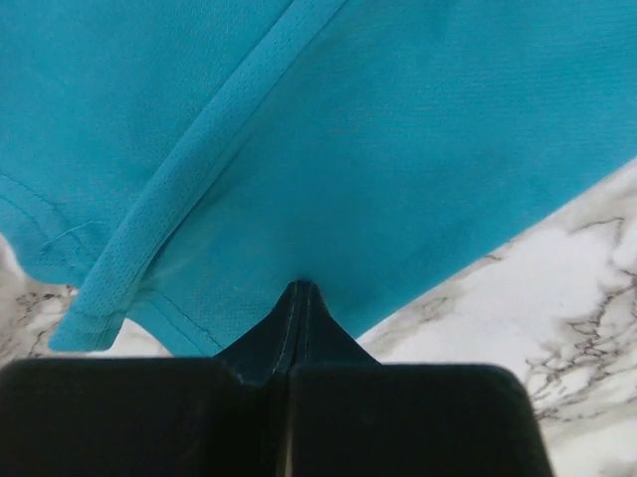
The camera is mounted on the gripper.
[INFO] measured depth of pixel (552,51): 11 cm.
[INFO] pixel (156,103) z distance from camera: 12 cm.
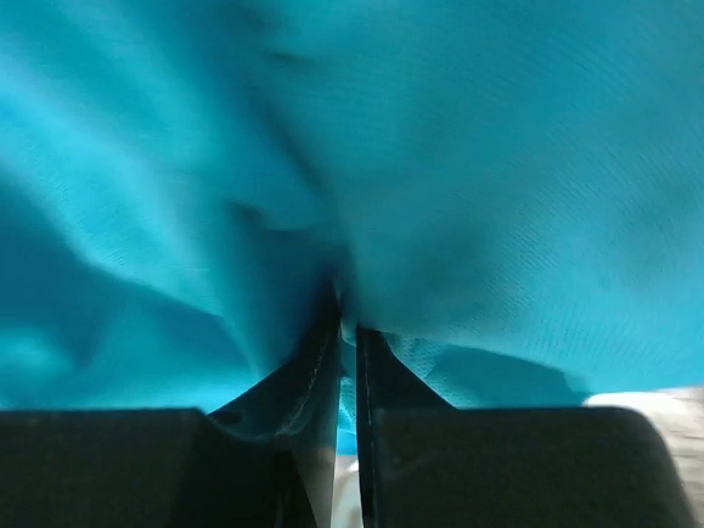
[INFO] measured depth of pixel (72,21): 8 cm.
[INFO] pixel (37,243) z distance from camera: 13 cm.
